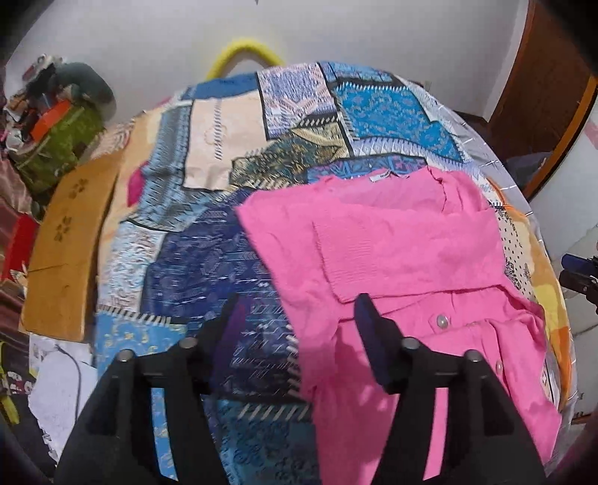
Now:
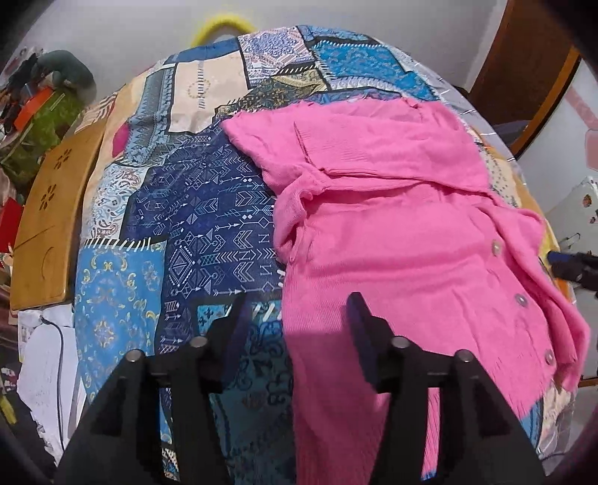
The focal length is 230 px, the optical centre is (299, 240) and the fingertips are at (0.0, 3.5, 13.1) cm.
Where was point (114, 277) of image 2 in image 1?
[136, 347]
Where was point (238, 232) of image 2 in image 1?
[254, 341]
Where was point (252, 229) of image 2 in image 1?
[268, 339]
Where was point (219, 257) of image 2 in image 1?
[237, 362]
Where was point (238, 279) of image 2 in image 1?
[254, 384]
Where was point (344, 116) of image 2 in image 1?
[364, 208]
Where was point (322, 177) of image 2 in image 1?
[336, 305]
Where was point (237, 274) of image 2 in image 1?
[253, 379]
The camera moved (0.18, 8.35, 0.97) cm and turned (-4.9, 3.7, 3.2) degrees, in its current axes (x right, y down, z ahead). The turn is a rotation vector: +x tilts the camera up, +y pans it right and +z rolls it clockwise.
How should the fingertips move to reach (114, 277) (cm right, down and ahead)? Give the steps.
In image 1: (136, 347)
Lens distortion: too large to triangulate
Depth by eye ≈ 19.2 cm
Right of the camera ≈ -20.6 cm
Down from the camera ≈ 4.1 cm
From the fingertips = (right, down, depth) - fingertips = (-20.6, 4.1, 19.2) - (0.0, 3.5, 13.1) = (-20.6, 0.6, 6.1) cm
Would the fingertips close on that exact spot? no
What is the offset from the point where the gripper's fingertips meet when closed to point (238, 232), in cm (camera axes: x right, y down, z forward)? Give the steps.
In image 1: (254, 341)
Lens distortion: too large to triangulate
Depth by eye ≈ 18.4 cm
Right of the camera = (x - centre x) × depth / focal length = (238 - 299) × 18.4 / 230 = -4.9 cm
Down from the camera = (y - centre y) × depth / focal length = (232 - 240) × 18.4 / 230 = -0.6 cm
From the fingertips = (right, down, depth) - fingertips = (-4.9, -0.6, 18.4) - (0.0, 3.5, 13.1) = (-4.9, -4.1, 5.3) cm
Would the fingertips close on that exact spot? no
